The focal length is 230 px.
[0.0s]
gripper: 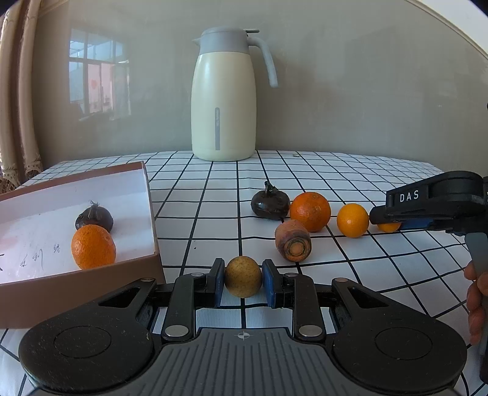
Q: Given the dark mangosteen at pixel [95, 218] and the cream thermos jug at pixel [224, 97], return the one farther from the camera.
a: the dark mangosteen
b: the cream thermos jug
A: b: the cream thermos jug
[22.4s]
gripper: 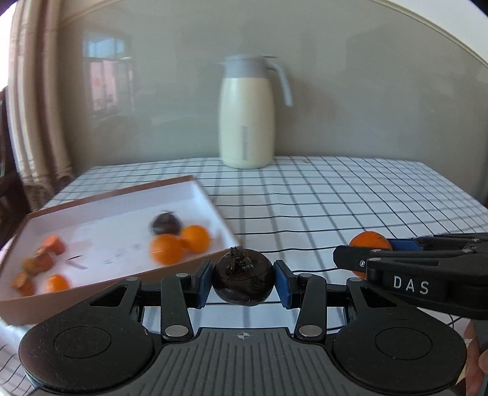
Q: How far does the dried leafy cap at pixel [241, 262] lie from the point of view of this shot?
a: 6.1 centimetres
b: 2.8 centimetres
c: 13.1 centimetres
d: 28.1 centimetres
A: c: 13.1 centimetres
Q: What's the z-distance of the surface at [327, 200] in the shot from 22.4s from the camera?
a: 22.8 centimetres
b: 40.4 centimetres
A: b: 40.4 centimetres
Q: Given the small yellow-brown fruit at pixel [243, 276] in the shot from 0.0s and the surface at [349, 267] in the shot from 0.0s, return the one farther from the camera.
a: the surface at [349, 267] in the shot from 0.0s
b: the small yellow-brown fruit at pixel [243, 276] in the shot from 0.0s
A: a: the surface at [349, 267] in the shot from 0.0s
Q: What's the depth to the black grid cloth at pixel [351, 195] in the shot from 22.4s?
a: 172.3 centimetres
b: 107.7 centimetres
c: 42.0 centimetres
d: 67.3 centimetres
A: c: 42.0 centimetres
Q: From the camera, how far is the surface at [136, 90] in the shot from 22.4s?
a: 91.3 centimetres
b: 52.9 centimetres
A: b: 52.9 centimetres
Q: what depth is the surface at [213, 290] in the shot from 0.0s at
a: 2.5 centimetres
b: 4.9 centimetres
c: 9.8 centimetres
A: c: 9.8 centimetres
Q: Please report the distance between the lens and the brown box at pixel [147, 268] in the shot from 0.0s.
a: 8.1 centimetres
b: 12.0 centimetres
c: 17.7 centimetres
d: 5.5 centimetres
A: b: 12.0 centimetres
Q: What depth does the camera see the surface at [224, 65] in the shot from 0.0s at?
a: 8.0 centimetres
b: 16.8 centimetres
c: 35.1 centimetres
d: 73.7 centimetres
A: c: 35.1 centimetres
